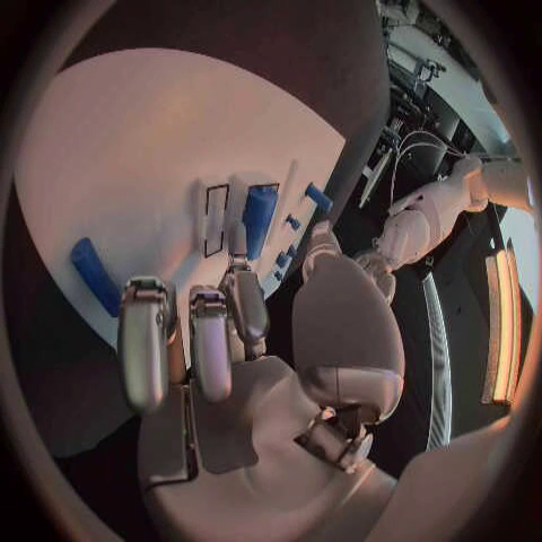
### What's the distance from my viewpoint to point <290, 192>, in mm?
190 millimeters

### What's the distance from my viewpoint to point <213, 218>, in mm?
111 millimeters

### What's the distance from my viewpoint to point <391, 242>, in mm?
264 millimeters

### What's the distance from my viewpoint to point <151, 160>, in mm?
61 millimeters

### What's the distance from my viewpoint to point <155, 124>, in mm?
52 millimeters

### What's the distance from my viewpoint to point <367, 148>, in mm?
370 millimeters

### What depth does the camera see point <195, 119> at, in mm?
66 millimeters

